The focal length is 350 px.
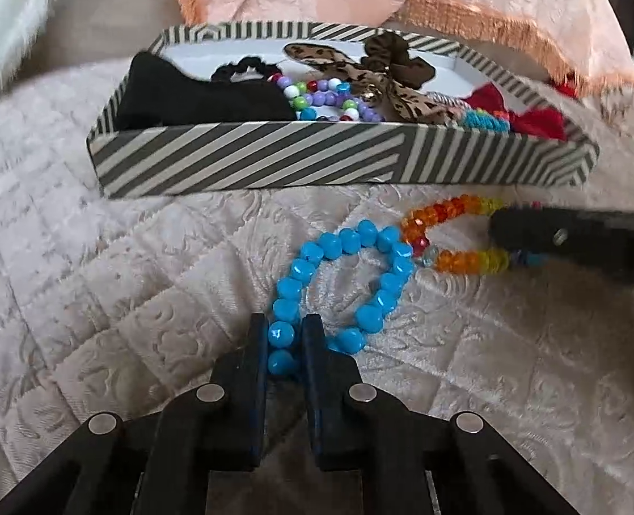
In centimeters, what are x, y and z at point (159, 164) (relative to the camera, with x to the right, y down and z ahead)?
(-6.9, -4.1, 14.0)

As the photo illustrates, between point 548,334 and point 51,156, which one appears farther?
point 51,156

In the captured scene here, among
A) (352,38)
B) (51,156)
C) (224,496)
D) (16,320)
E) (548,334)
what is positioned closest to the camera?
(224,496)

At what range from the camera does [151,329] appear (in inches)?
4.14

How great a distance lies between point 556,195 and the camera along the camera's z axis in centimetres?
19.9

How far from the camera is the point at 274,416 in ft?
0.301

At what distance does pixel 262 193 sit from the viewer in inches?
6.36

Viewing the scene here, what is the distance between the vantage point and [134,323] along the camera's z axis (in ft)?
0.347

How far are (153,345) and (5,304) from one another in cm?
7.4

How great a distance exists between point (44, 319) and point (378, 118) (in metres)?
0.209

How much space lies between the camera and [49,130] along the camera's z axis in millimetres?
200

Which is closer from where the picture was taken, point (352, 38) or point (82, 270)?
point (82, 270)

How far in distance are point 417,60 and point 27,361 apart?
290 millimetres

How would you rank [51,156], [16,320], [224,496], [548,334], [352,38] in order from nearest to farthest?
[224,496] → [16,320] → [548,334] → [51,156] → [352,38]

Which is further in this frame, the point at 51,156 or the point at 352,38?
the point at 352,38

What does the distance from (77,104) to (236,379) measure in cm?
29.1

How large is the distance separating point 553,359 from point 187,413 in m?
0.129

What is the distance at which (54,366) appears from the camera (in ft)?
0.289

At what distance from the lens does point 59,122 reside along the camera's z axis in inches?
8.25

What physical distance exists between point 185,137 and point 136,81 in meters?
0.056

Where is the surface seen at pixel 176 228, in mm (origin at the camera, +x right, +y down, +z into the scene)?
(-59, -12, 140)

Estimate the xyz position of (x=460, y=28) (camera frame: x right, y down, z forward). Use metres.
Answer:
(0.211, -0.316, 0.385)

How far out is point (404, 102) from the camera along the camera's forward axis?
189 millimetres
